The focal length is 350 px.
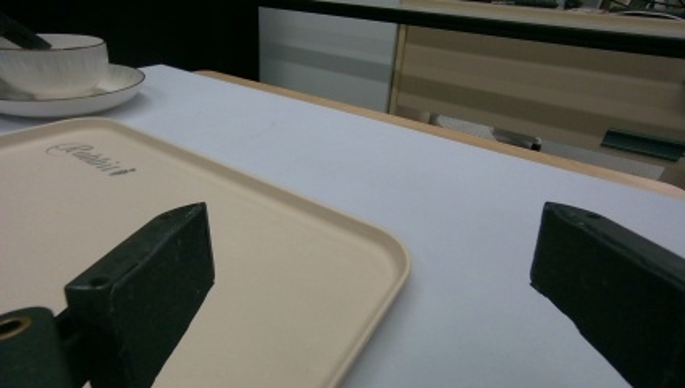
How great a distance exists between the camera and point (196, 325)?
173 mm

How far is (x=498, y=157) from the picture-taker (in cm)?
37.8

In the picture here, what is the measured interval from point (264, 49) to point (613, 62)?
138.2 cm

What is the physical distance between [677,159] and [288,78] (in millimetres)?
1497

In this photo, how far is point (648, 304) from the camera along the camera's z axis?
0.220 ft

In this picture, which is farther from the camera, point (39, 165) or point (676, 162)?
point (676, 162)

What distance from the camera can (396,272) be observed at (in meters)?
0.210

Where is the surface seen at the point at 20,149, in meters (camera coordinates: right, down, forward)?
(-0.296, -0.041, 0.321)

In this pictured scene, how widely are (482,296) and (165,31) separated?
1261 millimetres

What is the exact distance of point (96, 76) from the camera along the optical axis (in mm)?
446

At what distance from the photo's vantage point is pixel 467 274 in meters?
0.219

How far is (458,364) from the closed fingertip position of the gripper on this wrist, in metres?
0.102

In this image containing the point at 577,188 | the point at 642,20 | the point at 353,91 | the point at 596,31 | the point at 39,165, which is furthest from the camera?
the point at 353,91

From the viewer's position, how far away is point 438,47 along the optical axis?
1289 mm

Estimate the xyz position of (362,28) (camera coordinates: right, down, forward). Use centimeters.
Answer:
(8.3, -66.0, 139.9)

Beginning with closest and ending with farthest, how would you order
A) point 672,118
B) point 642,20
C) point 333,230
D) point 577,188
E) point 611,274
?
point 611,274 < point 333,230 < point 577,188 < point 642,20 < point 672,118

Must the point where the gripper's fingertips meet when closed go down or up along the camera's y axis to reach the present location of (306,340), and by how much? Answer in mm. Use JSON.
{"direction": "down", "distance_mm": 65}

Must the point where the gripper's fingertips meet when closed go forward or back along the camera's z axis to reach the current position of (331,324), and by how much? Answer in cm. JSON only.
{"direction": "forward", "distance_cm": 6.7}

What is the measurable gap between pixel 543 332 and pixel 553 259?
0.392 feet

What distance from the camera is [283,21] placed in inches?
61.57

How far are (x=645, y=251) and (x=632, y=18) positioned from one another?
4.093 feet

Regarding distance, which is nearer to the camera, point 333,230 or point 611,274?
point 611,274

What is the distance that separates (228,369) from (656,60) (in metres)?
1.344

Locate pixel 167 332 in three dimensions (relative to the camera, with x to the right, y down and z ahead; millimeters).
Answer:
(-36, 28, 71)

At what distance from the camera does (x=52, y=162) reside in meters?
0.304

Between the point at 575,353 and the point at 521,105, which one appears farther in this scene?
the point at 521,105

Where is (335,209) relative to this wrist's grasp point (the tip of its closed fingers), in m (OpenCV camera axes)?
(-0.014, 0.005, 0.137)
